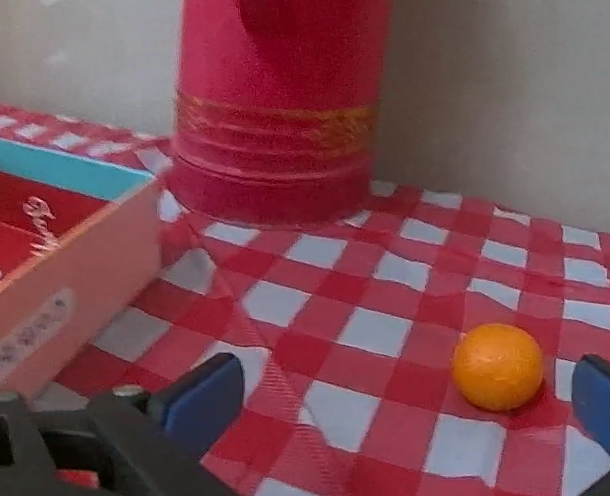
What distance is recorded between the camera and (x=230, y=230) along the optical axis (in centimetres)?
37.1

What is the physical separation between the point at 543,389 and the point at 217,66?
0.261 m

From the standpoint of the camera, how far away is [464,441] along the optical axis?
0.219m

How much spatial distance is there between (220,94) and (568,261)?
0.255 m

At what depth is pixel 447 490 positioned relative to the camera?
196 millimetres

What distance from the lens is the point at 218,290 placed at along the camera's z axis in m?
0.308

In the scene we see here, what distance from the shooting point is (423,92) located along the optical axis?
45.1 centimetres

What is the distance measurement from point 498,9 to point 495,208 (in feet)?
0.518

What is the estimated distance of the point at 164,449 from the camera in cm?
7.7

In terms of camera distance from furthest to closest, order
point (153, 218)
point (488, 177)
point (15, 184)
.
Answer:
point (488, 177) → point (15, 184) → point (153, 218)

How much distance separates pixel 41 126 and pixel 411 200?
0.371 meters

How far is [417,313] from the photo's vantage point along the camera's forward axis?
0.299m

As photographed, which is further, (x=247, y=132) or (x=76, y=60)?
(x=76, y=60)

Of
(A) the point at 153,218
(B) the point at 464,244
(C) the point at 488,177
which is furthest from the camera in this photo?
(C) the point at 488,177

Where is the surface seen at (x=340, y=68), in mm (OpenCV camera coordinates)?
(20, -111, 347)

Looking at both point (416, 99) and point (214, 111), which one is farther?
point (416, 99)

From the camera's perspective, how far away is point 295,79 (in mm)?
339

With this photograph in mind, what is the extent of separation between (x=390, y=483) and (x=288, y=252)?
176 millimetres

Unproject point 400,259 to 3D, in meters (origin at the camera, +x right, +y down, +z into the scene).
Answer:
(0.058, 0.007, 0.351)

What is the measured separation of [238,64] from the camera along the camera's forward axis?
1.104 ft

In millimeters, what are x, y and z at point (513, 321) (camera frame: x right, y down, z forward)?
(111, 40, 293)

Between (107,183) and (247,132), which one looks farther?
(247,132)

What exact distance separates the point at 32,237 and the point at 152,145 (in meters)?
0.165
